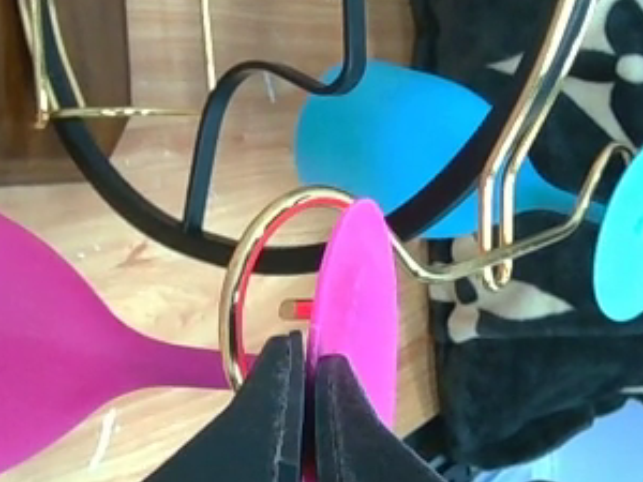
The surface at x=241, y=41 appears at a camera distance of 53.1 cm.
Relative to the surface at x=530, y=140, the surface at x=599, y=114 is further back by 34.2 cm.
Comparing the surface at x=63, y=127 with the surface at x=633, y=13, the object at greater depth is the surface at x=633, y=13.
The camera is separated from the surface at x=616, y=228 by 31.0 cm.
The Euclidean distance from the surface at x=616, y=228 to the surface at x=241, y=41 measures 29.8 cm.
